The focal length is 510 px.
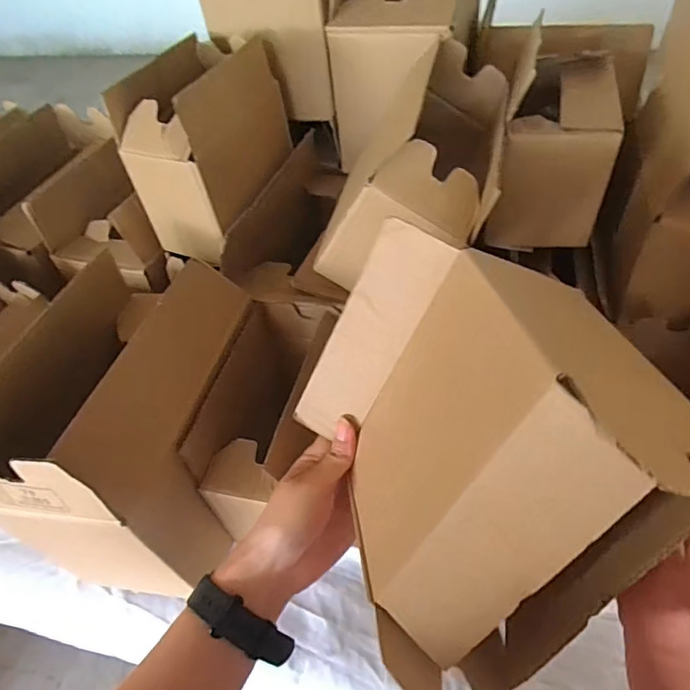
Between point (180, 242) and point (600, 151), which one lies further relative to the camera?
point (180, 242)

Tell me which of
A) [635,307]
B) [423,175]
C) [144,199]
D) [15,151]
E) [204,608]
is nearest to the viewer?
[204,608]

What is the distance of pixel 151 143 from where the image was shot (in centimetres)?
45.4

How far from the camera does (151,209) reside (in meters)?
0.515

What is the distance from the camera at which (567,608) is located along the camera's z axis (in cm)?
26.0

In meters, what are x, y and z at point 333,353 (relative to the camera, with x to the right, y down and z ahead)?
(-0.008, 0.006, 0.352)

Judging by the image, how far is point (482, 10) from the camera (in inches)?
24.72

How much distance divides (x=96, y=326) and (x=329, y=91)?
0.355m

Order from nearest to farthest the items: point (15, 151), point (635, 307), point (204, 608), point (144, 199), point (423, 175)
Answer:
point (204, 608)
point (423, 175)
point (635, 307)
point (144, 199)
point (15, 151)

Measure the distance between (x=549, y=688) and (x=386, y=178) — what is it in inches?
16.42

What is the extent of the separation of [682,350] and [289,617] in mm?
412

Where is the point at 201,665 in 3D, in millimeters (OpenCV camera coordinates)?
(-85, 191, 306)

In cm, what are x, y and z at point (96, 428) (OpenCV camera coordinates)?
(-16.9, 5.7, 34.9)

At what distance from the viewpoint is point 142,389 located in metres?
0.392

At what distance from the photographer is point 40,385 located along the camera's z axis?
40.8 centimetres

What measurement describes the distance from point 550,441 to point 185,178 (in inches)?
14.96

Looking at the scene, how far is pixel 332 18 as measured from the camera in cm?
51.8

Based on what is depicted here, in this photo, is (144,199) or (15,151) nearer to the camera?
(144,199)

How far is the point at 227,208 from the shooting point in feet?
1.625

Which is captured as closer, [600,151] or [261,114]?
[600,151]

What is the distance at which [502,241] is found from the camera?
495 mm

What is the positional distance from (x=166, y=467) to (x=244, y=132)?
1.082 ft

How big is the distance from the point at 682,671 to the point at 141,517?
306 mm
